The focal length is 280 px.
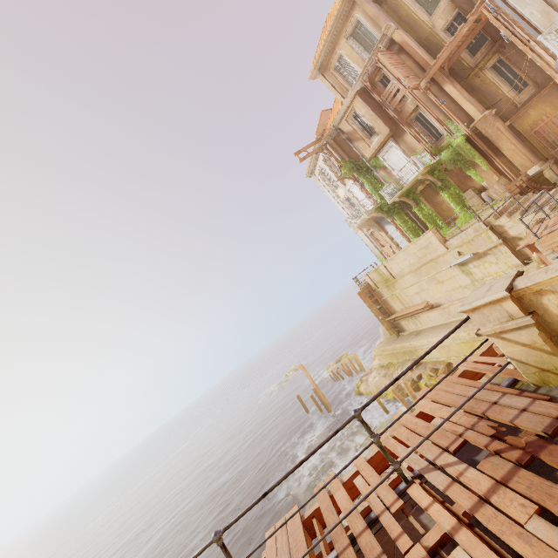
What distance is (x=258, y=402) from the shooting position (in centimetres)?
6550

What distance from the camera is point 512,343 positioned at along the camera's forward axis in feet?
10.7

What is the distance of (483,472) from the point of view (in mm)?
2678

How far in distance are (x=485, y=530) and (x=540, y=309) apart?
2.17 metres

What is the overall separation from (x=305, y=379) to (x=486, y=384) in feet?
174

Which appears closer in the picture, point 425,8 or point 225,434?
point 425,8

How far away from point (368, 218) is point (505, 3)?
15.5 m

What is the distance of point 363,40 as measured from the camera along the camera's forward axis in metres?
19.8

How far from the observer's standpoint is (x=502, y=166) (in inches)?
661

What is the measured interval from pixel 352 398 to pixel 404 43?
29.0m

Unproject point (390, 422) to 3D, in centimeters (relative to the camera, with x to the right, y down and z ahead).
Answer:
(730, 942, 1833)

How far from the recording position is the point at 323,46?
69.2 feet

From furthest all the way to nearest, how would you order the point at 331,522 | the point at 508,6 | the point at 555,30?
1. the point at 508,6
2. the point at 555,30
3. the point at 331,522

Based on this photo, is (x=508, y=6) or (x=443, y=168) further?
(x=443, y=168)

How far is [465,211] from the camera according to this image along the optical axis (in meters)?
19.1

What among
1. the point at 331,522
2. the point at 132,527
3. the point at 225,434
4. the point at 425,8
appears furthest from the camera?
the point at 225,434

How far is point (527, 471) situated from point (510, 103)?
19869 millimetres

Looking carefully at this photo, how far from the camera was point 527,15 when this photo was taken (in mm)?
11219

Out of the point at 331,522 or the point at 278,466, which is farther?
the point at 278,466

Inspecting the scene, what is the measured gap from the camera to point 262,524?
1988cm

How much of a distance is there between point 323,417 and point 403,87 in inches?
1146

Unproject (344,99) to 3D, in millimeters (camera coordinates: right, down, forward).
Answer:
(5213, -14188, 22094)

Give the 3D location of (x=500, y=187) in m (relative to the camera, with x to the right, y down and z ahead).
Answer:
(12.44, -5.18, 15.70)
